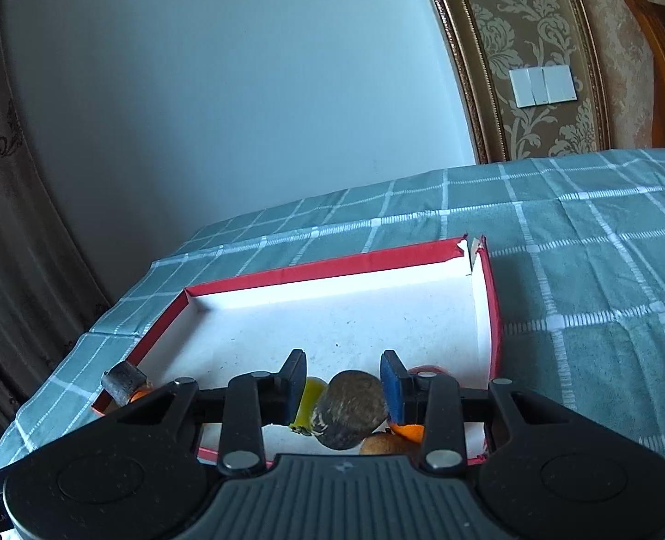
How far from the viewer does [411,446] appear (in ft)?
0.503

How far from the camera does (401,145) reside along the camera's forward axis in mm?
778

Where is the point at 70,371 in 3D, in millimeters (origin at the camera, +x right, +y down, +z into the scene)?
(-392, 148, 390)

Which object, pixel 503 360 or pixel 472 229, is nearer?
pixel 503 360

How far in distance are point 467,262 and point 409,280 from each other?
5.3 centimetres

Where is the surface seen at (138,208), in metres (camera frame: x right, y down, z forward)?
(-0.570, -0.182, 0.892)

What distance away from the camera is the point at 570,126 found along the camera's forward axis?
0.640m

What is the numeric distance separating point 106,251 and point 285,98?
0.748m

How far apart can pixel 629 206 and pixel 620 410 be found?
274mm

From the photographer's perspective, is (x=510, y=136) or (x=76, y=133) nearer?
(x=510, y=136)

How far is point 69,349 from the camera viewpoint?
0.862 m

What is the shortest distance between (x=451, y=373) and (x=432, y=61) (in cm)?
73.7

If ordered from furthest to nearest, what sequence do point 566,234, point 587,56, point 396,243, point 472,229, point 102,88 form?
point 102,88 → point 587,56 → point 396,243 → point 472,229 → point 566,234

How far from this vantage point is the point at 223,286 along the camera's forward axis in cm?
36.8

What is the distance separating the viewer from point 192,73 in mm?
716

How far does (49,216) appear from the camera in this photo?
848mm

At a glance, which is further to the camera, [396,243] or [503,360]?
[396,243]

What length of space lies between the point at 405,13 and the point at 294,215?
542mm

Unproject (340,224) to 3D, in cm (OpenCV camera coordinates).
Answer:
(1.1, -6.3, 47.9)

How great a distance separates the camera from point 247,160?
820 millimetres

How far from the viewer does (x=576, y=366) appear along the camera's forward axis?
169mm

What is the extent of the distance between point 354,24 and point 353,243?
57.1cm

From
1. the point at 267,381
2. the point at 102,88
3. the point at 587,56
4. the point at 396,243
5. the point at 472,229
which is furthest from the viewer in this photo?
the point at 102,88
